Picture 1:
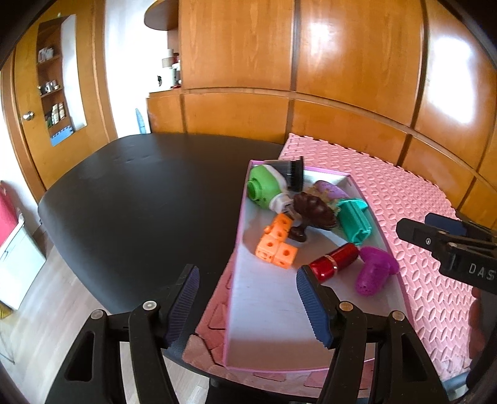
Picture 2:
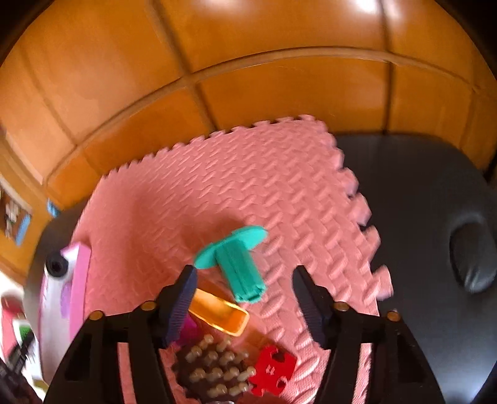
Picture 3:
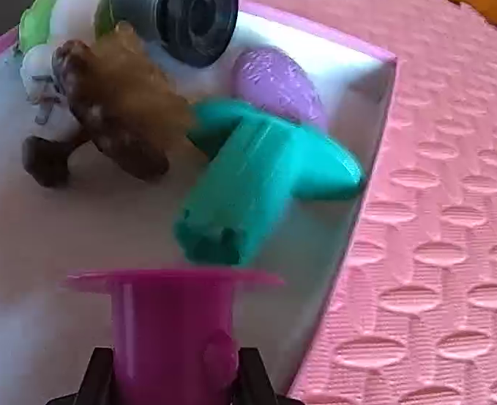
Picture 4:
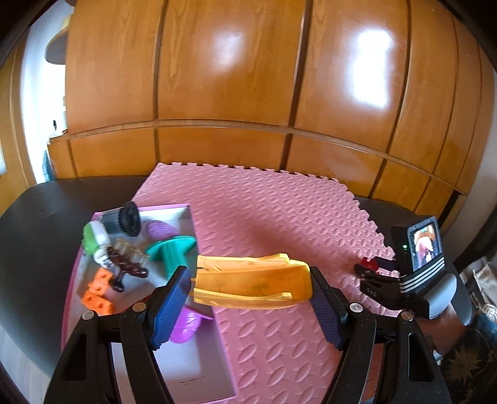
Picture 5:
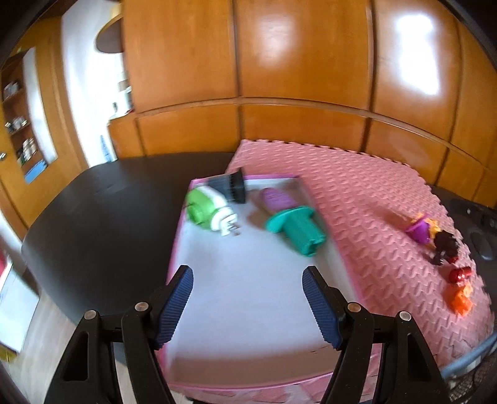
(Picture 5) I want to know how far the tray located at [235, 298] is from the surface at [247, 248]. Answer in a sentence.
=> The distance of the tray located at [235, 298] from the surface at [247, 248] is about 6.9 cm.
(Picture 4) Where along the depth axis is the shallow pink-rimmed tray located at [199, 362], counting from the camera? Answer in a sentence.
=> The camera is separated from the shallow pink-rimmed tray located at [199, 362] by 15.3 cm.
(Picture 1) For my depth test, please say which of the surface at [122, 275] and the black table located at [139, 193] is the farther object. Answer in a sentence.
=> From the camera's viewpoint, the farther of the surface at [122, 275] and the black table located at [139, 193] is the black table located at [139, 193].
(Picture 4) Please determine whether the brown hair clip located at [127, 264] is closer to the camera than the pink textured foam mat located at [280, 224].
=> Yes.
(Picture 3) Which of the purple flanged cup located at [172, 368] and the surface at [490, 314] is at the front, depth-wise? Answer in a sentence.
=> Out of the purple flanged cup located at [172, 368] and the surface at [490, 314], closest to the camera is the purple flanged cup located at [172, 368].
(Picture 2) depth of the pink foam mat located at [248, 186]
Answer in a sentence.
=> The distance from the camera to the pink foam mat located at [248, 186] is 24.9 cm.
